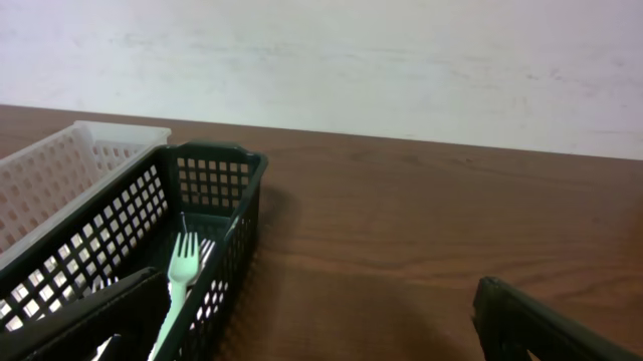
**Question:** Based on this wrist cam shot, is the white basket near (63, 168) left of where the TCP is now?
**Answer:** Yes

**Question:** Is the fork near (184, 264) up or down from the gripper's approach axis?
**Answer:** Down

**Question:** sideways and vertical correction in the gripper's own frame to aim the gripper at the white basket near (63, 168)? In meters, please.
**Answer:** Left: 0.282 meters, down: 0.066 meters

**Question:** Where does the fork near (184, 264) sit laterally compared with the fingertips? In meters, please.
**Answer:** Left: 0.126 meters

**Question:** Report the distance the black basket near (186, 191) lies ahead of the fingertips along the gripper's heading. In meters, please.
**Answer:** About 0.260 meters

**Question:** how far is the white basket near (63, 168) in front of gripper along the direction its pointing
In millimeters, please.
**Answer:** About 253 millimeters

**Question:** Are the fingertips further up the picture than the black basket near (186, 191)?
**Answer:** No

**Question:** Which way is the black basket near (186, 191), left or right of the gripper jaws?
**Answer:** Left

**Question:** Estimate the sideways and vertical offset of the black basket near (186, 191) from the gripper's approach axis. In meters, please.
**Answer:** Left: 0.153 meters, down: 0.096 meters

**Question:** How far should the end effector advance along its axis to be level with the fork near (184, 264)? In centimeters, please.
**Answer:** About 17.0 centimeters

